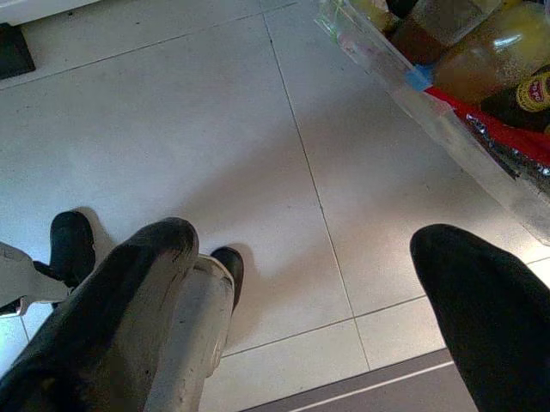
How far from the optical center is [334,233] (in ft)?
2.06

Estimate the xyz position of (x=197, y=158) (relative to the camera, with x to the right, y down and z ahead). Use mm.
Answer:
(-138, -78, 616)

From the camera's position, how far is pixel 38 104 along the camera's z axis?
60.4 cm

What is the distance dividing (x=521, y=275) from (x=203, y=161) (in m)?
0.58

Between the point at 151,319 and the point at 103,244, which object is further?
the point at 103,244

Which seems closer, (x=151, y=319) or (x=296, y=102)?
(x=151, y=319)

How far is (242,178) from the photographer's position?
0.62 meters

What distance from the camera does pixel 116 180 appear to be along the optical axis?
2.021 ft

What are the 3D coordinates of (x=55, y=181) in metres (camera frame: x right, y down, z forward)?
(-0.389, -0.037, 0.615)

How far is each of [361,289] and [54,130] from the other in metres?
0.61

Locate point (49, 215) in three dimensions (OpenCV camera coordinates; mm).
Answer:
(-403, 23, 619)

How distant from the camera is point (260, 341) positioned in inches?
25.35

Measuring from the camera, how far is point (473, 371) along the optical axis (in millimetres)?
76

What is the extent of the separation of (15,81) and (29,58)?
46 mm

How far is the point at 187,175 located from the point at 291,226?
206mm

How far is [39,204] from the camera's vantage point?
0.62 m

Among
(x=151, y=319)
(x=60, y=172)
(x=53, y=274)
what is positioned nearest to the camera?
(x=151, y=319)

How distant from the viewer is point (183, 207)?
622mm

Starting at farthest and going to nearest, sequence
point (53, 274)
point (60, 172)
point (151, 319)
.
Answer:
1. point (60, 172)
2. point (53, 274)
3. point (151, 319)

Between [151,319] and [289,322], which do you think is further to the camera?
[289,322]

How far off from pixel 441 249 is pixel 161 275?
0.07 metres

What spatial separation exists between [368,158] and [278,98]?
0.19 meters

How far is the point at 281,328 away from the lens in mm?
642
